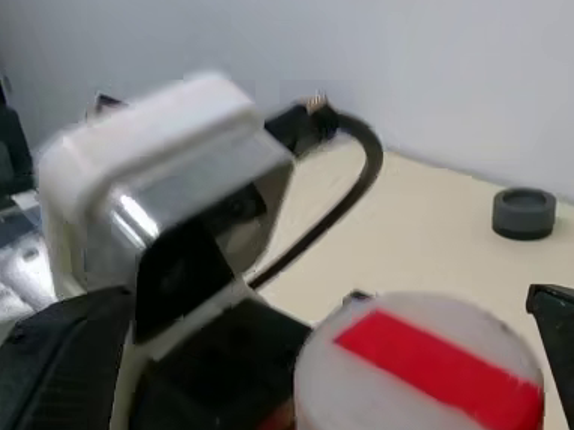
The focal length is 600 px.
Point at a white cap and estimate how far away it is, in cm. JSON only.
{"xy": [421, 390], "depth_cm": 8.8}
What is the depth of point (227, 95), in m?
0.122
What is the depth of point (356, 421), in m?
0.085
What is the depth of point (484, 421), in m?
0.084
